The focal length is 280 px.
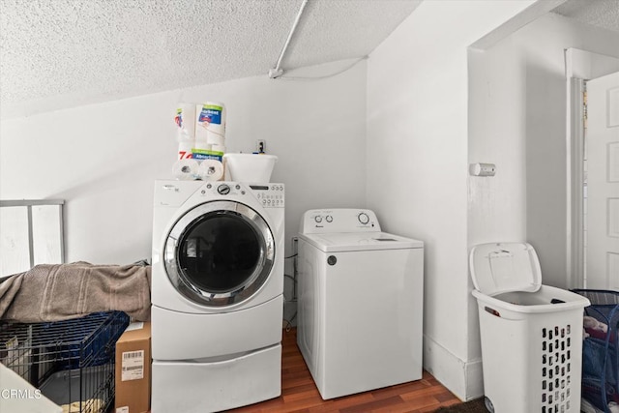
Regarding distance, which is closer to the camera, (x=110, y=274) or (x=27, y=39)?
(x=27, y=39)

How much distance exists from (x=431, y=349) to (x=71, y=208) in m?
2.55

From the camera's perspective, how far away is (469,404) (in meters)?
1.41

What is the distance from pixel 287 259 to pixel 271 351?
905mm

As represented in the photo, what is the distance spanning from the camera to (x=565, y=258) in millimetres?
1731

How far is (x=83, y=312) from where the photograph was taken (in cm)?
144

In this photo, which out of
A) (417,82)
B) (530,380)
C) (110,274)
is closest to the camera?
(530,380)

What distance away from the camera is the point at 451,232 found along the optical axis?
61.2 inches

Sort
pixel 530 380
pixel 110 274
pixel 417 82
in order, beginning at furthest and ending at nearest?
pixel 417 82
pixel 110 274
pixel 530 380

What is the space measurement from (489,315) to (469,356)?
0.89 feet

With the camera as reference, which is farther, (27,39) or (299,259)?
(299,259)

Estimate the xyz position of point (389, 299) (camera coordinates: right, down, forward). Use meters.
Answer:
(0.43, 0.50, 1.54)

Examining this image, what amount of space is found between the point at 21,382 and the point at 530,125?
7.42ft

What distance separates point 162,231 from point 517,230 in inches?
73.5

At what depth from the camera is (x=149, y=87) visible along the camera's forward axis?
196cm

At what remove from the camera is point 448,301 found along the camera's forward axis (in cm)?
157

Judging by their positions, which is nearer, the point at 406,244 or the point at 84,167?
the point at 406,244

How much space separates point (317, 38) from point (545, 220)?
1.84 meters

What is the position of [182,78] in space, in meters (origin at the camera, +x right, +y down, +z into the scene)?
(-0.89, -0.89, 1.97)

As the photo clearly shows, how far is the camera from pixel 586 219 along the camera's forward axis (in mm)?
1800

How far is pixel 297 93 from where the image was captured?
7.71ft

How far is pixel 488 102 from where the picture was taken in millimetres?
1498

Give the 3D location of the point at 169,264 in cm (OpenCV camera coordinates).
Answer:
(-65, 27, 131)
